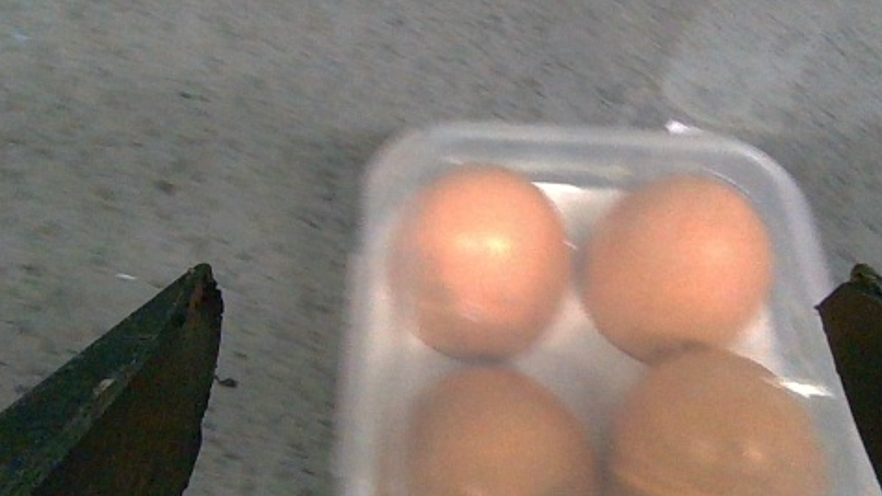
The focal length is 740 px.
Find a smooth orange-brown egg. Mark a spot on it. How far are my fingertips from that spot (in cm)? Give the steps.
Where the fingertips would meet: at (520, 293), depth ≈ 10.2 cm
Smooth orange-brown egg: at (479, 251), depth ≈ 14.6 cm
Ahead = object depth − fingertip depth = 14.6 − 10.2 = 4.4 cm
Right of the fingertips ≈ -0.4 cm
Down from the fingertips ≈ 0.1 cm
Distance = √(ahead² + right² + down²) = √(4.4² + (-0.4)² + 0.1²) = 4.4 cm
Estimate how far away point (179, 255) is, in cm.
19.8
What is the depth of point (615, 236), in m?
0.166
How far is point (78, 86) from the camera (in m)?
0.227
